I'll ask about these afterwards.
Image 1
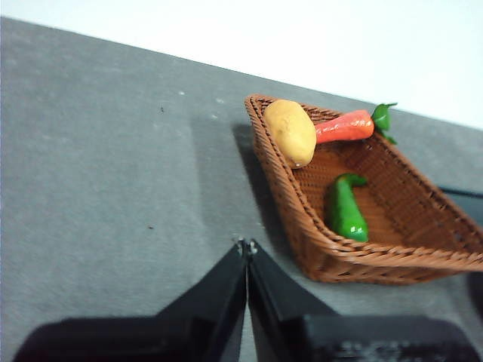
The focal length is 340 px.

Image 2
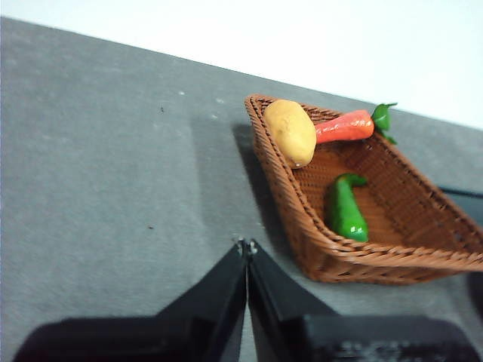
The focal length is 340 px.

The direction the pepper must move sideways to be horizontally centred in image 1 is left.
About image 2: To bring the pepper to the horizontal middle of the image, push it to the left.
